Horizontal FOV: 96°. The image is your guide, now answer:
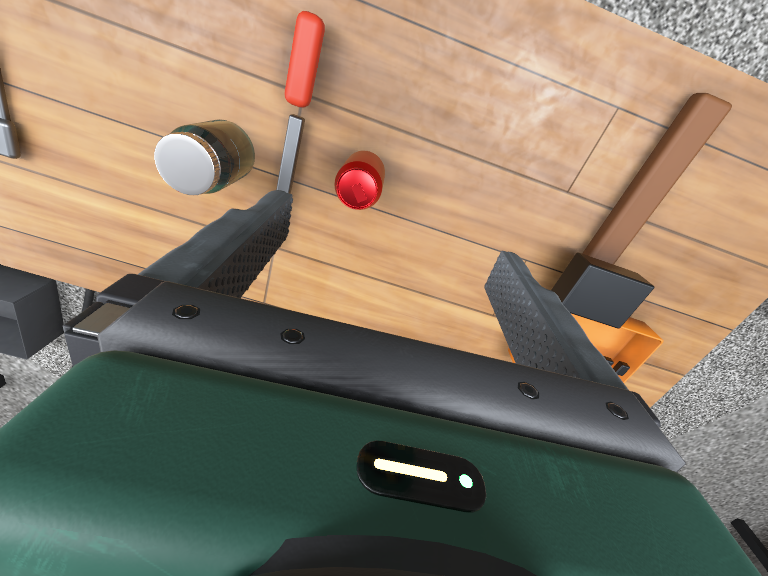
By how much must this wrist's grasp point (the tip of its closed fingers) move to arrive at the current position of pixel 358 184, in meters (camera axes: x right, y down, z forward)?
(-0.039, -0.113, 0.274)

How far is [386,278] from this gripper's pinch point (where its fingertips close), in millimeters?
477

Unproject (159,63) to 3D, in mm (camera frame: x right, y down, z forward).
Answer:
(-325, -325, 500)

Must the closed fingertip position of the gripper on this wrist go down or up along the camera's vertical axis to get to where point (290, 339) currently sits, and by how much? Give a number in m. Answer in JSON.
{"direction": "down", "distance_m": 0.034}

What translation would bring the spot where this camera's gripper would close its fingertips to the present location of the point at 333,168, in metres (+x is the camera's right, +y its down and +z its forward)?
(-0.088, -0.171, 0.379)

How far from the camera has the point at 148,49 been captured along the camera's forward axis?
49.2cm

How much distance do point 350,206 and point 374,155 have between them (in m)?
0.108

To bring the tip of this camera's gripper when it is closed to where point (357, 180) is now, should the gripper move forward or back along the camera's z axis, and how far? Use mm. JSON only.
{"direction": "forward", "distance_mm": 272}

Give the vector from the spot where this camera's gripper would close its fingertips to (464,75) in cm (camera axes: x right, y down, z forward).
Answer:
(10.9, -27.8, 30.8)

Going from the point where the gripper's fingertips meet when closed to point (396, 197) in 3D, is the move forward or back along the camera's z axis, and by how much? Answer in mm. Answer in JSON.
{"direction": "forward", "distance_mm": 399}

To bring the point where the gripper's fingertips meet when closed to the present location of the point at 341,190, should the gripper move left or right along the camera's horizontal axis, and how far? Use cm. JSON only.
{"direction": "left", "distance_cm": 6.2}

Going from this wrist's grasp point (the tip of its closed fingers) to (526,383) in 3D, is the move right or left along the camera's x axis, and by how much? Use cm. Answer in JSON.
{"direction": "right", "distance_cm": 2.5}

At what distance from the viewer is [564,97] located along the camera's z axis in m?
0.500

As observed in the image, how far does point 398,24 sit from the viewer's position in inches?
18.35

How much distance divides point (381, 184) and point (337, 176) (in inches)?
2.35

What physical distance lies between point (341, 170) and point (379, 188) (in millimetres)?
55

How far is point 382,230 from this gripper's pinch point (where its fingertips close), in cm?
43.6

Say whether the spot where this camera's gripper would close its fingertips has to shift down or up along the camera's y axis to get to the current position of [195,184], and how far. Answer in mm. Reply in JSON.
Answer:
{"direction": "up", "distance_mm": 112}

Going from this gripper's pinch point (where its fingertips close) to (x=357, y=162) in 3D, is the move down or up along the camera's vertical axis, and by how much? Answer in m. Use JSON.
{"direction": "up", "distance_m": 0.141}

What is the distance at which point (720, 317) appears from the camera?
26.49 inches
